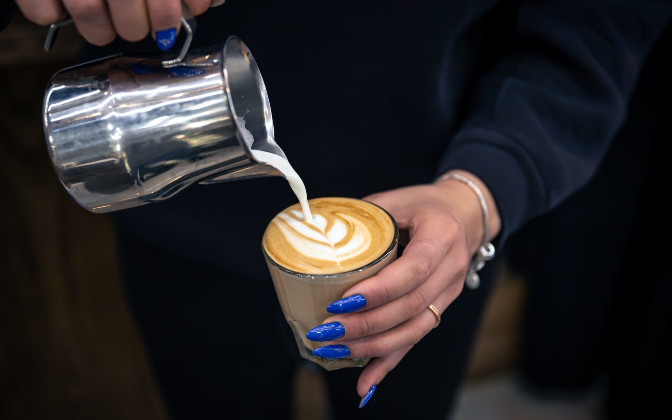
> Which is at less depth: the silver chain bracelet at <486, 243> or the glass coffee cup at <319, 295>?
glass coffee cup
> What's the depth of the stainless steel milk pitcher at <156, 123> in this frame (cm)? Digits only.
40.2
> Tell me how far into the scene the point at <302, 133> sits, measured from the camera. (in cm) Digits only.
55.3
> How far off is the point at <394, 85> from whoever took this picture (cm)? Digits only.
54.8
